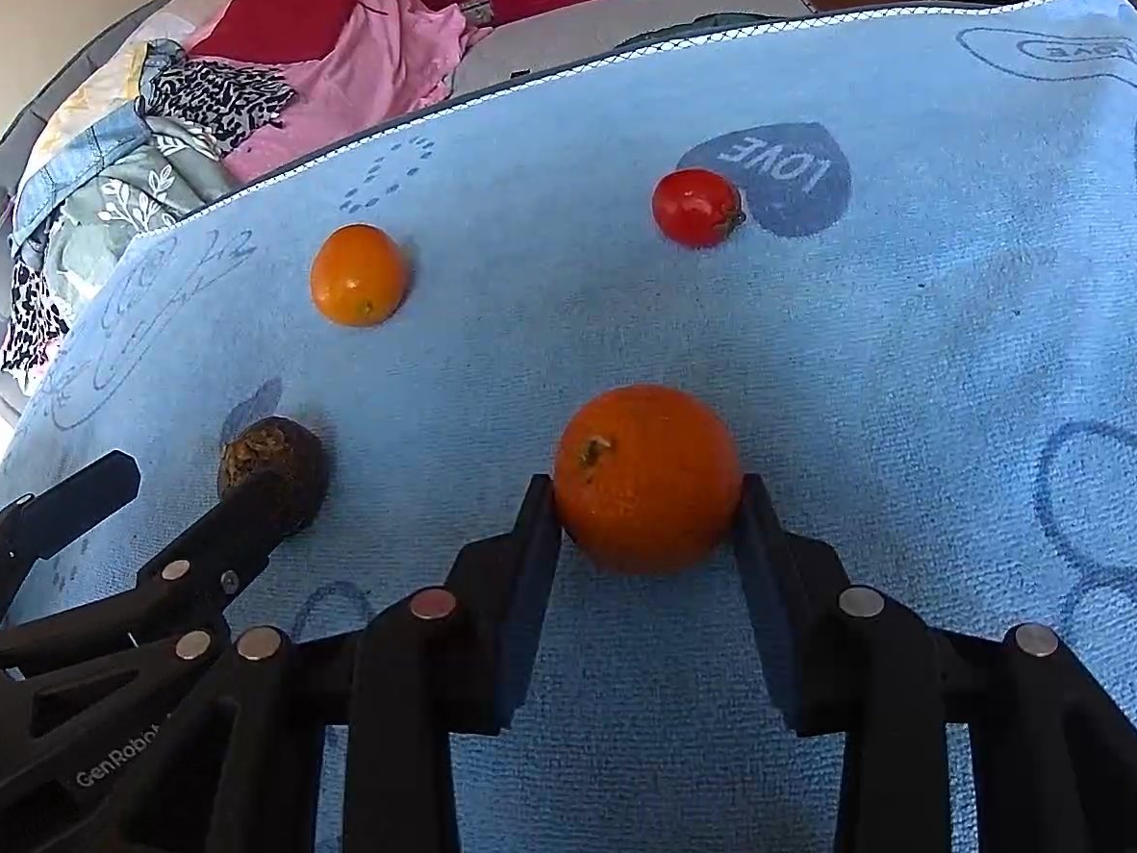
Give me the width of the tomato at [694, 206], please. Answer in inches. 1.1
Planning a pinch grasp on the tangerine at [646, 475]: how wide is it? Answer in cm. 3.6
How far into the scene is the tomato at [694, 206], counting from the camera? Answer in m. 0.173
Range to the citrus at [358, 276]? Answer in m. 0.186
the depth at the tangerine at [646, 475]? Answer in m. 0.102
